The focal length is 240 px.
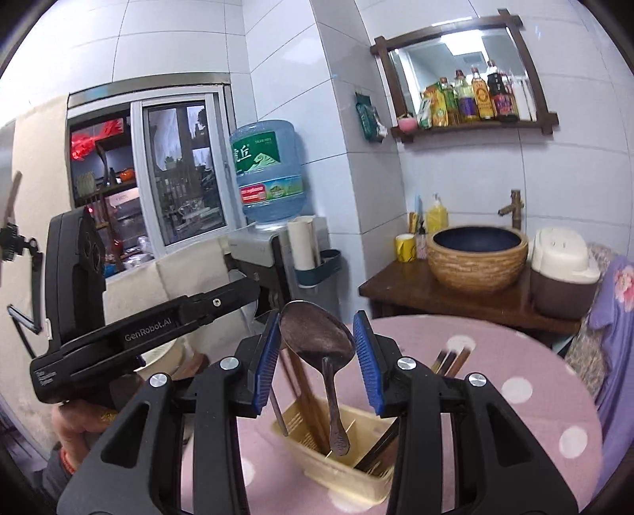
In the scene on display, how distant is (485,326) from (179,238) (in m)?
1.146

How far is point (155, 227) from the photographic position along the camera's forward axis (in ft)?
2.700

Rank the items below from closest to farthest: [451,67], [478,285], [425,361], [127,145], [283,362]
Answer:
[283,362]
[425,361]
[478,285]
[451,67]
[127,145]

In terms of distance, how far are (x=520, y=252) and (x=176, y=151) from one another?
53.29 inches

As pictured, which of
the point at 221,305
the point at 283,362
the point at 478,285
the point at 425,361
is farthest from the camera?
the point at 478,285

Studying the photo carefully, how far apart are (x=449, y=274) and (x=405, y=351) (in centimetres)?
30.3

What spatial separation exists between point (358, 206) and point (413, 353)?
556 millimetres

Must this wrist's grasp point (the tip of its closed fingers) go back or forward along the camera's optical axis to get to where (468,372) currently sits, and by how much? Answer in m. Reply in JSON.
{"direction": "forward", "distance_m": 0.256}

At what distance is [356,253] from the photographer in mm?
930

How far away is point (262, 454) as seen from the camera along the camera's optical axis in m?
0.304

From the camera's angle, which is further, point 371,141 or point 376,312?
point 376,312

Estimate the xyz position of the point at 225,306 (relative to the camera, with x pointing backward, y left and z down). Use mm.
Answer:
(-146, 59, 32)

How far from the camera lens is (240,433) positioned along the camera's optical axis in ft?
1.153

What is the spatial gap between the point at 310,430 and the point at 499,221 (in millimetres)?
1033

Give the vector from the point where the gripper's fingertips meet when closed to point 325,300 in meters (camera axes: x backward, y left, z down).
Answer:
(-0.904, -0.035, 0.153)

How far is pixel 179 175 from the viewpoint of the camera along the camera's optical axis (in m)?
0.917

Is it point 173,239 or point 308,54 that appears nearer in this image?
point 308,54

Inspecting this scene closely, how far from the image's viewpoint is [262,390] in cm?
7.4

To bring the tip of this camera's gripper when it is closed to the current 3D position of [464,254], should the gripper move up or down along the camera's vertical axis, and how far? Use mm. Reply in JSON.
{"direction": "up", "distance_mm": 41}

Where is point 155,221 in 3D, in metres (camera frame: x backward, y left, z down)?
(-0.819, 0.653, -0.138)

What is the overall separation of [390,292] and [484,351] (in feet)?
1.343

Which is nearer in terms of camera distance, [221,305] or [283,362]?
[221,305]

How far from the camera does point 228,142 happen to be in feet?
3.282

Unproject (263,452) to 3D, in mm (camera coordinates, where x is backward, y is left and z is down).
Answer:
(-309, 92, 337)

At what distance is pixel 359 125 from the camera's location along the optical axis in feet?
2.752

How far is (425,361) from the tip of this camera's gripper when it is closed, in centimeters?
44.5

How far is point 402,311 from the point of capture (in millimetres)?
815
